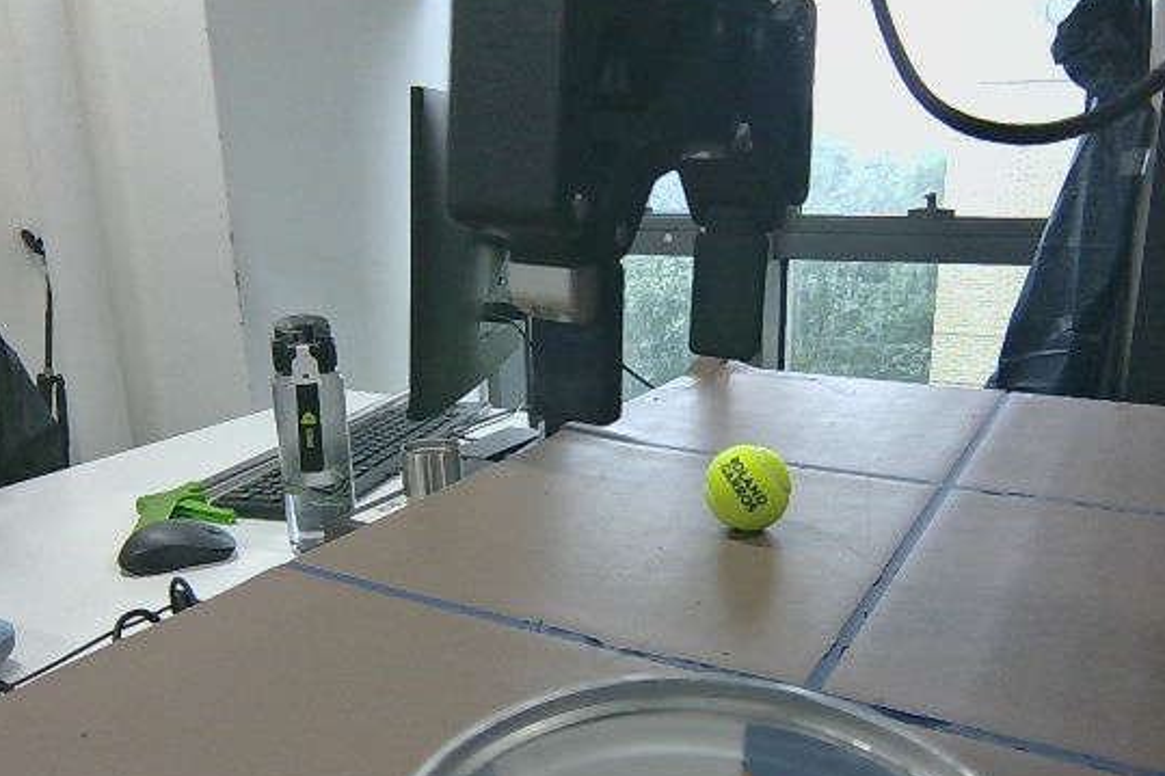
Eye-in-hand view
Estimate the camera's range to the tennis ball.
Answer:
76.3 cm
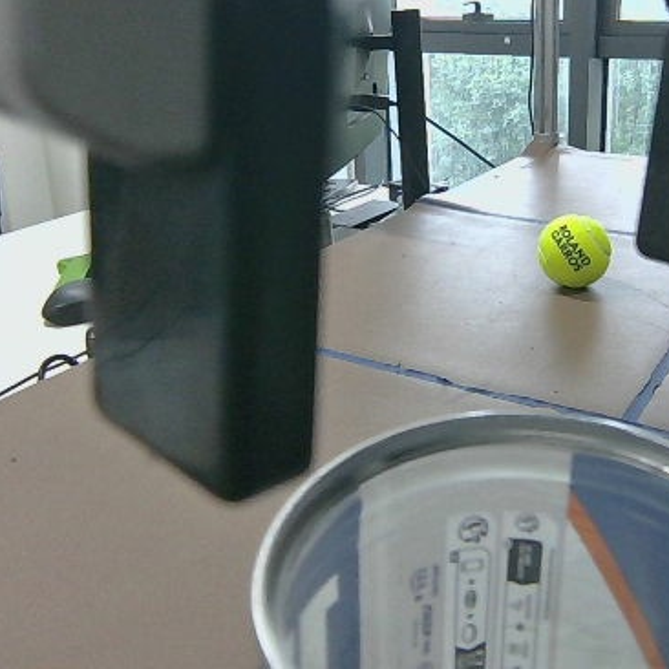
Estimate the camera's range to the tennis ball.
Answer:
76.6 cm
